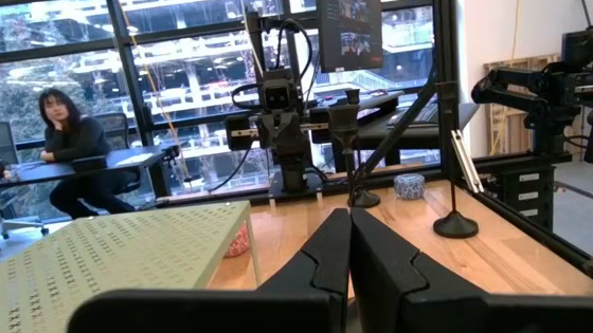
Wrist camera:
From where this photo was taken, how far away is the point at column 105, row 210? 2.82 metres
Could you check which is nearer to the camera, the point at column 405, row 197 or the point at column 122, row 97? the point at column 405, row 197
Give me the depth of the point at column 456, row 177. 0.78 metres
